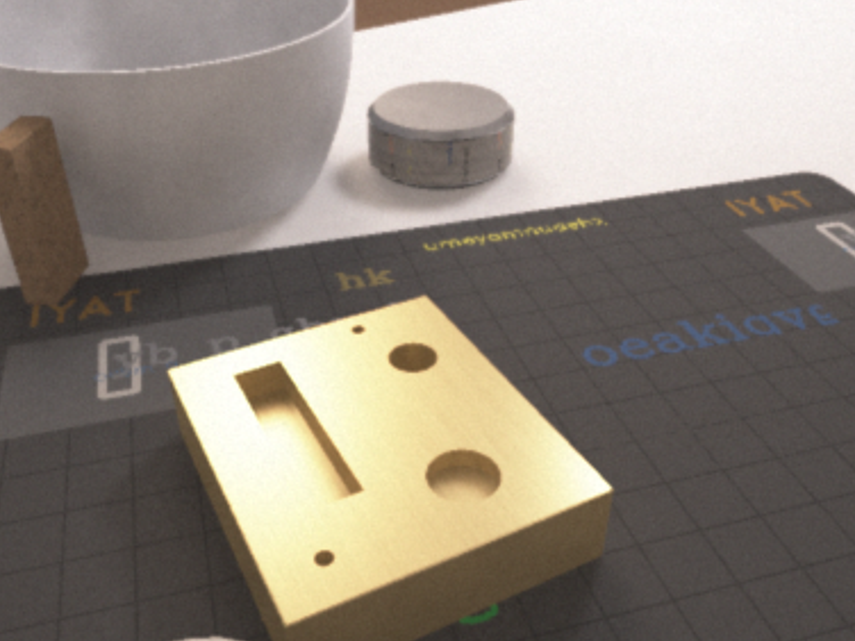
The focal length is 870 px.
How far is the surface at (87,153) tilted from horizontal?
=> 79 degrees
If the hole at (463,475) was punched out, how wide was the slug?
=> 2 cm
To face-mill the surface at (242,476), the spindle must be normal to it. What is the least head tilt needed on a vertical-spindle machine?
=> 0 degrees
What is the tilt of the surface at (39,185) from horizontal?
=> 90 degrees
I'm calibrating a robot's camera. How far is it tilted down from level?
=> 35 degrees
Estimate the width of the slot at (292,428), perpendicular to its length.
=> 2 cm
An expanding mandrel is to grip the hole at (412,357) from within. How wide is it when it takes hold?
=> 2 cm
